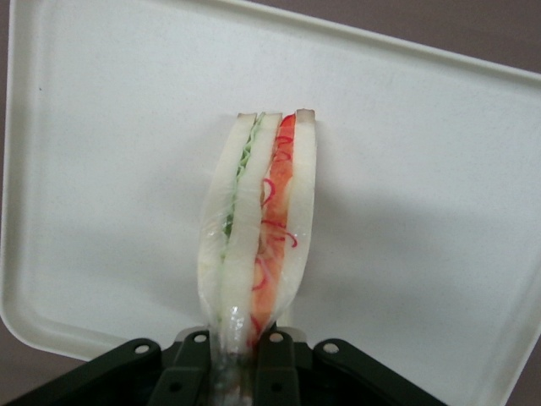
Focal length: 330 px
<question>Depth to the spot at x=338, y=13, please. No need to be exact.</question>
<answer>approximately 20cm</answer>
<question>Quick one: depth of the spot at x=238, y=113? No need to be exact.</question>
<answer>approximately 20cm</answer>
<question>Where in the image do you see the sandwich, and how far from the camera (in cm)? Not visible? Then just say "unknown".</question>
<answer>x=263, y=224, 15cm</answer>
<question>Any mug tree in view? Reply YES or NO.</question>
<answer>NO</answer>
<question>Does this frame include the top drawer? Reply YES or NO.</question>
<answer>NO</answer>
